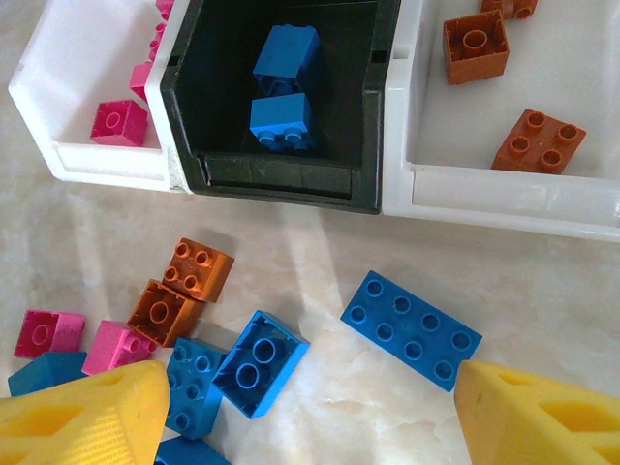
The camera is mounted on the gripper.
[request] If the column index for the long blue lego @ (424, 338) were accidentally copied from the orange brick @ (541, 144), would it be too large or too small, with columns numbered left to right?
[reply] too large
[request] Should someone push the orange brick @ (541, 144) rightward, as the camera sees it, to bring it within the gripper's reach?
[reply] no
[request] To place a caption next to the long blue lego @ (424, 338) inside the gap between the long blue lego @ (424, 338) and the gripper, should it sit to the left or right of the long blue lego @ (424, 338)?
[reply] left
